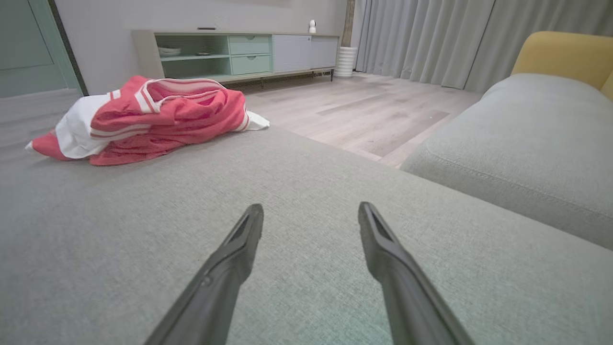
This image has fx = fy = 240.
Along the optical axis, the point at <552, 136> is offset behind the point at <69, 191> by 23.3 cm.
